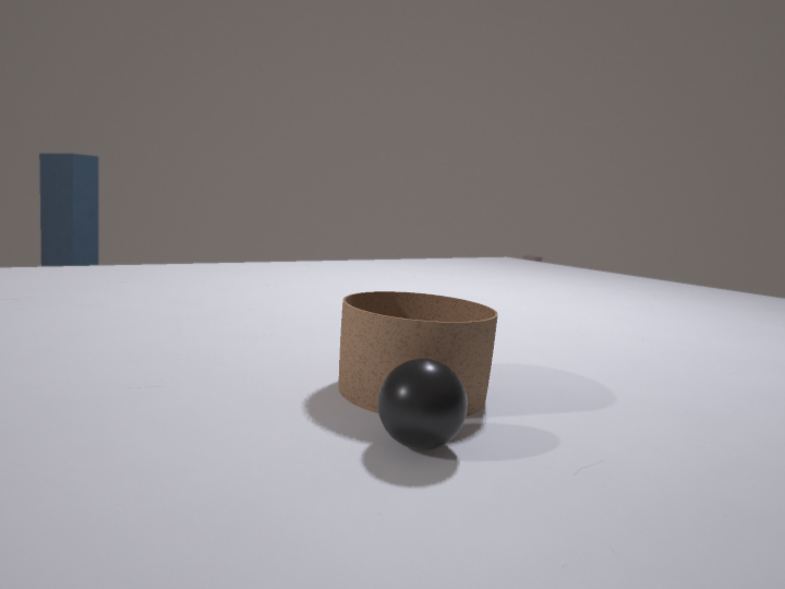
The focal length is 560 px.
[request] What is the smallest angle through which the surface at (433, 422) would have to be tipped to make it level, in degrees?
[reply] 88
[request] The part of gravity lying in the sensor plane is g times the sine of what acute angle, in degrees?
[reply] 81
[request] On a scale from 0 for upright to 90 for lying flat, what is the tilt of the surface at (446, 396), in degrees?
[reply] 28
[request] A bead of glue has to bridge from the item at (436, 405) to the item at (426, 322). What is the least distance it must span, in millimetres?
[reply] 10
